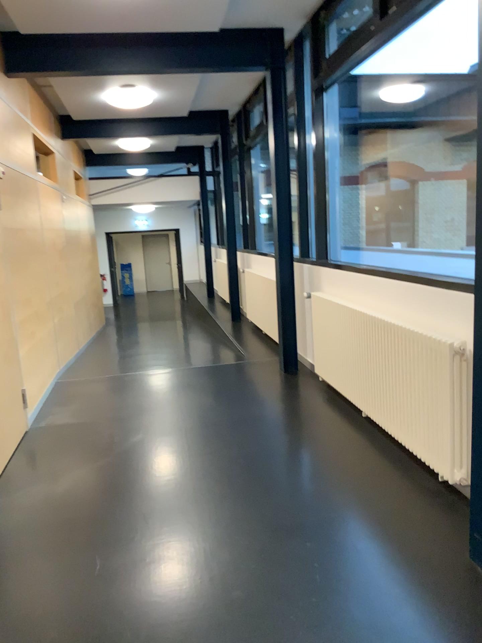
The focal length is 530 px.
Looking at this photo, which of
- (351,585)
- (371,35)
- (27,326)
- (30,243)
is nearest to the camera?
(351,585)

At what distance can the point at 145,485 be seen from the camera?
10.1ft

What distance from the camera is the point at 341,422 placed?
385 centimetres

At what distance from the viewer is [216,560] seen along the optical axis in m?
2.34

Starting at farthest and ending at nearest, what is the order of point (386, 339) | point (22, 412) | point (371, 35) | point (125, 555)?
point (22, 412) > point (371, 35) > point (386, 339) > point (125, 555)

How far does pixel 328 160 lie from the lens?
15.8 ft

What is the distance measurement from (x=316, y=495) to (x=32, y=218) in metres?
3.56

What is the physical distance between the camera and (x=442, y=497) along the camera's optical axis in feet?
8.92

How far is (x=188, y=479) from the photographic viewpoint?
10.2ft

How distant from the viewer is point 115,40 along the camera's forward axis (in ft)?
14.0

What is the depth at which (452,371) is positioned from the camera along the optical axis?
8.39ft

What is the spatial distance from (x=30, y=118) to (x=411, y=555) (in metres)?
4.65

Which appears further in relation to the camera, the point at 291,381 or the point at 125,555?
the point at 291,381

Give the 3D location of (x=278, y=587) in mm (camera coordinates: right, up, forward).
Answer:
(155, -1092, 2135)

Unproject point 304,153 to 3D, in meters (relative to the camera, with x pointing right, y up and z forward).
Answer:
(0.60, 1.51, 4.99)

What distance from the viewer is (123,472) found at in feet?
10.7

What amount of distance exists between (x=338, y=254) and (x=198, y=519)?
287 centimetres

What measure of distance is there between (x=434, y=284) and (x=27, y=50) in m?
3.53

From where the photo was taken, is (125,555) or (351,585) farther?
(125,555)

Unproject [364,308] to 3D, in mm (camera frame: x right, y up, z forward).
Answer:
(836, 37, 3598)

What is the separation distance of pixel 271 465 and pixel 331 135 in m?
3.05

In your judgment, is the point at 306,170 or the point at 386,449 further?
the point at 306,170

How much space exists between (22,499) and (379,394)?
224 cm
